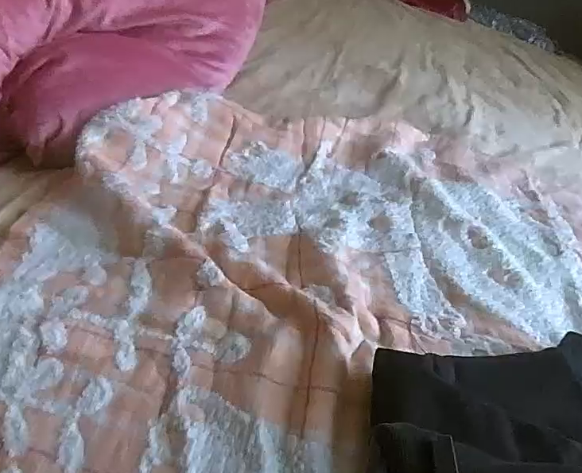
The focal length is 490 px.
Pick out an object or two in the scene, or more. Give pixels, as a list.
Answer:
- pink duvet [10,52]

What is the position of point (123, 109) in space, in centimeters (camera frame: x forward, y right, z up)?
(39.1, -14.4, 11.1)

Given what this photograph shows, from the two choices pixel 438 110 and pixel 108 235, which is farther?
pixel 438 110

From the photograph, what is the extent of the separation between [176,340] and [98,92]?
25.1cm

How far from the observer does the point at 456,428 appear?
229 mm

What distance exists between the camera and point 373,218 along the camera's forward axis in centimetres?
39.8

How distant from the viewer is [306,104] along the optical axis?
58.6 centimetres

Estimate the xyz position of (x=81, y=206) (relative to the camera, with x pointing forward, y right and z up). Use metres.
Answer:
(0.346, -0.158, 0.028)

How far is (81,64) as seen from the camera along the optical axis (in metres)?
0.40

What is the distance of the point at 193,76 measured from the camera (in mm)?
476

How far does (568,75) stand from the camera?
1219 mm

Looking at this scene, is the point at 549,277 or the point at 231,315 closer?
the point at 231,315

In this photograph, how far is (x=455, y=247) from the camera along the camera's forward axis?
38.7 cm

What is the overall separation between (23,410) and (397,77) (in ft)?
2.30

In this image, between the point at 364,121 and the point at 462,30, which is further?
the point at 462,30

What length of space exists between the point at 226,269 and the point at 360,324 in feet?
0.30

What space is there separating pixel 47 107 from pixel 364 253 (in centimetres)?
29.8

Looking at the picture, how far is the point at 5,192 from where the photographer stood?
36.3 centimetres
